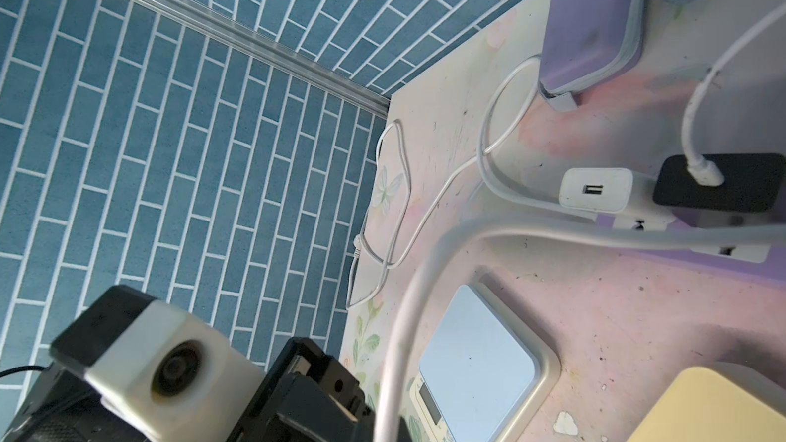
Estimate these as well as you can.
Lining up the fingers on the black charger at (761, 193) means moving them 18.5 centimeters to the right and 3.5 centimeters up.
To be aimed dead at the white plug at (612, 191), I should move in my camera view up.
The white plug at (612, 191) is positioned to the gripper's right.
